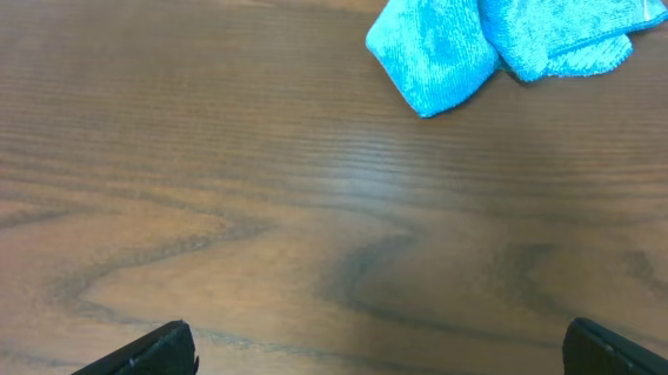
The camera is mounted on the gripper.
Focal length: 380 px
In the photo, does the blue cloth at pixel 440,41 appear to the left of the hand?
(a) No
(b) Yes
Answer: a
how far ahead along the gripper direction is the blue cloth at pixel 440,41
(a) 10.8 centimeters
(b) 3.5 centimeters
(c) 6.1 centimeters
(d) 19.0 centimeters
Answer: d
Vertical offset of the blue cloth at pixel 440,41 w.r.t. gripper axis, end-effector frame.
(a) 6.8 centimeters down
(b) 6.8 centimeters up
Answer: b
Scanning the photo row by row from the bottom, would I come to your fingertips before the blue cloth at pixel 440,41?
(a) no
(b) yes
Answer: b
